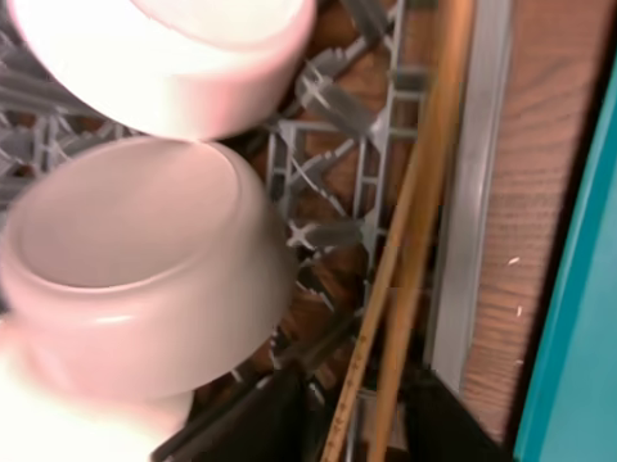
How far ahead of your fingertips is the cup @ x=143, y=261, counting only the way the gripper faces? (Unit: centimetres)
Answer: approx. 5.1cm
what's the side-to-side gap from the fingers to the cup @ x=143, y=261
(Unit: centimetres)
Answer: left by 7.1cm
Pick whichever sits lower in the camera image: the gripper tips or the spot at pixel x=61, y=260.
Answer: the gripper tips
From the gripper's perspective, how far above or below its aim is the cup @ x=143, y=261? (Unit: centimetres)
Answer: up by 0.2cm
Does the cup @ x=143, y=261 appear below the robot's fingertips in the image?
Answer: no
